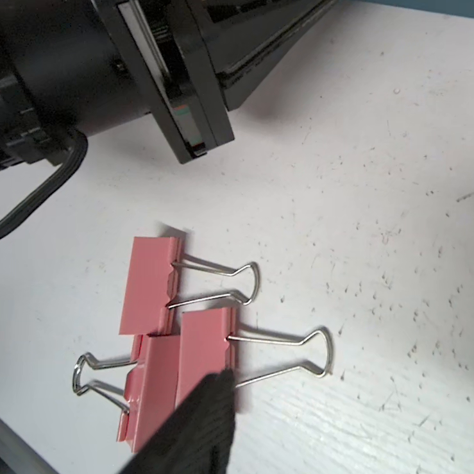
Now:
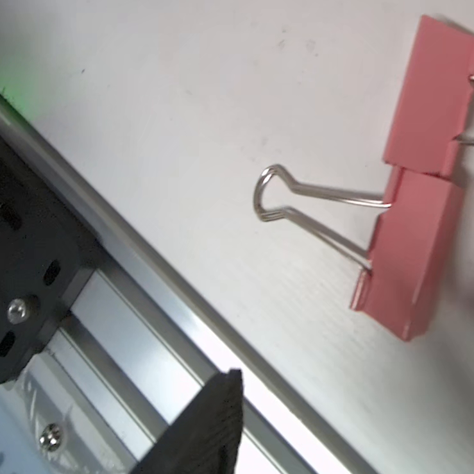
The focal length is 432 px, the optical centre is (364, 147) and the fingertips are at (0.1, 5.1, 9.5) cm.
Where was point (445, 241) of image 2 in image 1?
[164, 375]
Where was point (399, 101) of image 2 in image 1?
[126, 291]
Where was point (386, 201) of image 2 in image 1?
[134, 360]
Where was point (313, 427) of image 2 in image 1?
out of view
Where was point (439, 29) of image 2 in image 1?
[145, 240]
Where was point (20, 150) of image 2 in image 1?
out of view
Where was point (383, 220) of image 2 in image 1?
[132, 373]
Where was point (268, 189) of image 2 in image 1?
[82, 372]
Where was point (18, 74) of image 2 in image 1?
out of view
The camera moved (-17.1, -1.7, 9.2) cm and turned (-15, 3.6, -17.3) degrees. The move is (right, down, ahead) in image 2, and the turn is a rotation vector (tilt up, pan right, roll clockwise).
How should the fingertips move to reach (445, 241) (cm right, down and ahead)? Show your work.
In image 1: (164, 375)
Lens distortion: small
Corrected for the turn = (164, 375) rotated by (15, -3.6, 17.3) degrees = (107, 184)
Shift in x = 107 - 445 = -338 px
Pixels from centre = 107 - 364 = -257 px
Depth = (focal length * move right - pixels from centre * move ahead) / shift = (432 * (-17.1) - (-257) * 9.2) / (-338) = (-7387.2 - (-2364.4)) / (-338) = -5022.8 / (-338) = 14.9 cm
Right of the camera: about 2.8 cm
Down from the camera: about 3.0 cm
From the fingertips = (right, down, depth) - fingertips = (2.8, 3.0, 14.9) - (0.1, 5.1, 9.5) = (2.7, -2.1, 5.4) cm
Between the fingers? no
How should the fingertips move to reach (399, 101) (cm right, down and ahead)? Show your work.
In image 1: (126, 291)
Lens distortion: small
Corrected for the turn = (126, 291) rotated by (15, -3.6, 17.3) degrees = (82, 97)
Shift in x = 82 - 399 = -317 px
Pixels from centre = 82 - 364 = -282 px
Depth = (focal length * move right - pixels from centre * move ahead) / shift = (432 * (-17.1) - (-282) * 9.2) / (-317) = (-7387.2 - (-2594.4)) / (-317) = -4792.8 / (-317) = 15.1 cm
Right of the camera = (x - centre x) * depth / focal length = (399 - 364) * 15.1 / 432 = 1.2 cm
Down from the camera = (y - centre y) * depth / focal length = (101 - 147) * 15.1 / 432 = -1.6 cm
From the fingertips = (right, down, depth) - fingertips = (1.2, -1.6, 15.1) - (0.1, 5.1, 9.5) = (1.1, -6.7, 5.6) cm
Between the fingers? no
